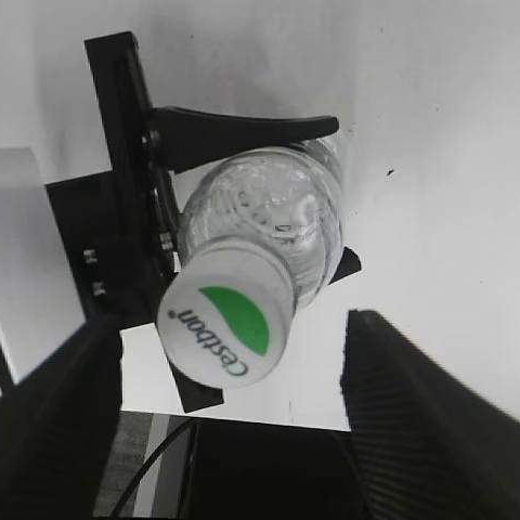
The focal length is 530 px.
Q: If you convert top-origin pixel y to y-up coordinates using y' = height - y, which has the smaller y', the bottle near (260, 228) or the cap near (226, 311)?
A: the cap
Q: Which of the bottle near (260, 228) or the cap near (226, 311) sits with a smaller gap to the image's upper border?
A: the bottle
